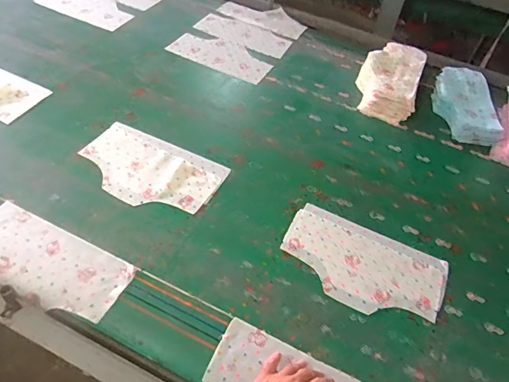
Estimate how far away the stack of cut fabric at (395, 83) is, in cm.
118.9
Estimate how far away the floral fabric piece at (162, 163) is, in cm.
89.6
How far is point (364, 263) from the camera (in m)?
0.795
